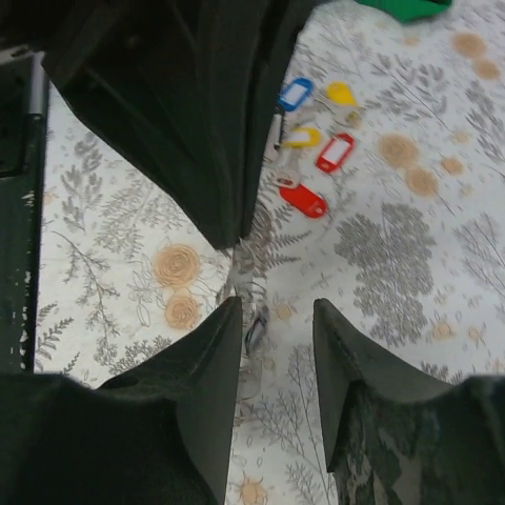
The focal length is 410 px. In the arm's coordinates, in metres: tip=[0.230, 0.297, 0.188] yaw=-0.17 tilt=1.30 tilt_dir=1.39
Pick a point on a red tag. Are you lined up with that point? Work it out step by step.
Red tag: at (300, 197)
Going straight down, the gripper lands at: (270, 380)
Gap right in the picture ≈ 0.025 m
Gap up in the picture ≈ 0.161 m
Picture right, in the arm's axes = (cos(yaw), sin(yaw)) = (cos(-0.17), sin(-0.17)) = (0.986, -0.169)
Picture up, in the arm's axes = (-sin(yaw), cos(yaw)) = (0.169, 0.986)
Move = gap right × picture right + gap up × picture up = 0.025 × (0.986, -0.169) + 0.161 × (0.169, 0.986) = (0.052, 0.155) m
Target = tip + move = (0.230, 0.297) + (0.052, 0.155) = (0.282, 0.452) m
Length of the move = √(0.052² + 0.155²) = 0.163 m
Lined up (within 0.02 m)? 0.163 ≥ 0.02, so no
